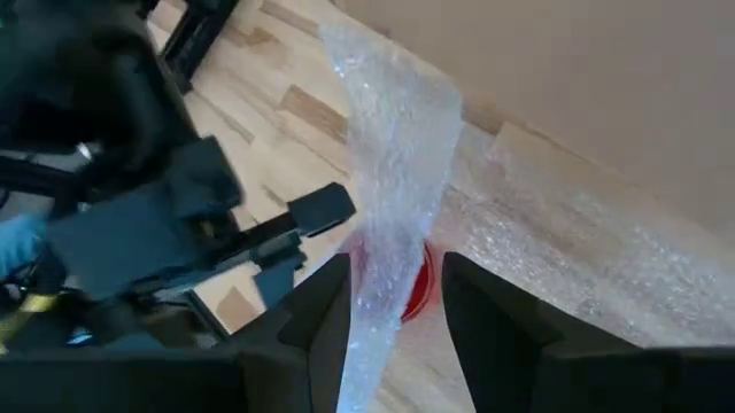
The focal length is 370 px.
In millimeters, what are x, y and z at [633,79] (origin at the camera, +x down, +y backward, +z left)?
(-123, -352, -255)

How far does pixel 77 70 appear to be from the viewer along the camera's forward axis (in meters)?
0.15

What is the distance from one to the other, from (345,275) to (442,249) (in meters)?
0.32

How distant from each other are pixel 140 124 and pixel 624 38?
42.4 cm

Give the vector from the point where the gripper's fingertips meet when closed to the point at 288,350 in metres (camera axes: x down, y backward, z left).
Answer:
(0.002, 0.055, 0.022)

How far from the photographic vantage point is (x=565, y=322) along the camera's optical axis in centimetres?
6.6

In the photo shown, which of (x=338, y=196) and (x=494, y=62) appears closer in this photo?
(x=338, y=196)

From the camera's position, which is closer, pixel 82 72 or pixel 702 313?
pixel 82 72

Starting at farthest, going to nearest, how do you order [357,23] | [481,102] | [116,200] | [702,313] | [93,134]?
1. [357,23]
2. [481,102]
3. [702,313]
4. [93,134]
5. [116,200]

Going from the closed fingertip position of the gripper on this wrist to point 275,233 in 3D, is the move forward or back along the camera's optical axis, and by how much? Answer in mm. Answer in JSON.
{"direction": "forward", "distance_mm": 95}

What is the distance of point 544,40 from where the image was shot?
389 millimetres

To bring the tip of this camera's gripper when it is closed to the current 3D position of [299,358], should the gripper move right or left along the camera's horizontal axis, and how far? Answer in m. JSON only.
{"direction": "left", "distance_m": 0.020}

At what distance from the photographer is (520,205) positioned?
14.64 inches

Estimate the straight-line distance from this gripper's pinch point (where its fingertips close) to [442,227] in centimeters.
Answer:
29.7

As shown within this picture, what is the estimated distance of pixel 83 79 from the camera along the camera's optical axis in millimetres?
155

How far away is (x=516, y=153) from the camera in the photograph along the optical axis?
0.38m

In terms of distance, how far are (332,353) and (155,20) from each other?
2.554ft

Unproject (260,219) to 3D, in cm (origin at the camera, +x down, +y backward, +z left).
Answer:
(1.5, -49.3, 14.1)

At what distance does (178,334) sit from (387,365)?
0.25 m

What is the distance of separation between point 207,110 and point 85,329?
17.92 inches

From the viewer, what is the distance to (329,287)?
7.9cm

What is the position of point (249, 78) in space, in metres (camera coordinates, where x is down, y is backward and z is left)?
(-0.191, -0.547, 0.172)

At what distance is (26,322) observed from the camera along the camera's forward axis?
0.18 metres

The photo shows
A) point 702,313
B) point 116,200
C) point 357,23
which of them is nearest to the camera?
point 116,200

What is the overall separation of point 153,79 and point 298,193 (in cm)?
29.5

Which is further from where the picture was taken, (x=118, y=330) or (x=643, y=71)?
(x=643, y=71)

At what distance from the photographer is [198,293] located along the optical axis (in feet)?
1.69
